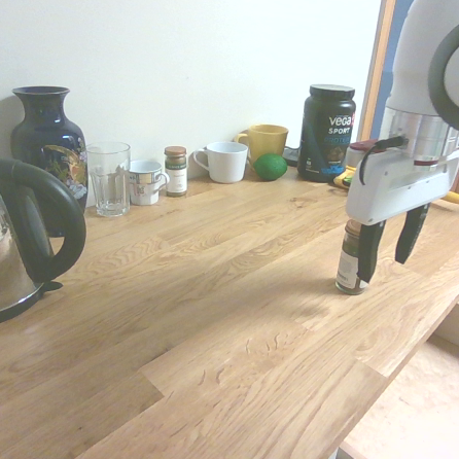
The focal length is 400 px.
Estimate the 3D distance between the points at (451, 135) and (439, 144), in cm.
1.6
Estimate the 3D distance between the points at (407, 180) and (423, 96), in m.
0.10
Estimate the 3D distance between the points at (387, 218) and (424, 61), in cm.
18.4
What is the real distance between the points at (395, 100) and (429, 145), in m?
0.07
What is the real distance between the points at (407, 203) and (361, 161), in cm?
9.5
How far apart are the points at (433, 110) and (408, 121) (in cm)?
2.8
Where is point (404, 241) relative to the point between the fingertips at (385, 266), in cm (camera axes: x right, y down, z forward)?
3.3, -3.4, 1.1
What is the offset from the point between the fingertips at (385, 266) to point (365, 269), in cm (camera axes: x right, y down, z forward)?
-3.9, 0.0, -3.3
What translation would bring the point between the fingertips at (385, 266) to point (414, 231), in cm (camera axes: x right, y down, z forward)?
3.9, -5.0, -0.3
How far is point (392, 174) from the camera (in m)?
0.45
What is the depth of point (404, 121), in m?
0.46
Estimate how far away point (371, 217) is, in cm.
46.0
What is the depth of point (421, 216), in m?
0.56
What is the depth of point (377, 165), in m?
0.44
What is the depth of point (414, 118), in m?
0.45
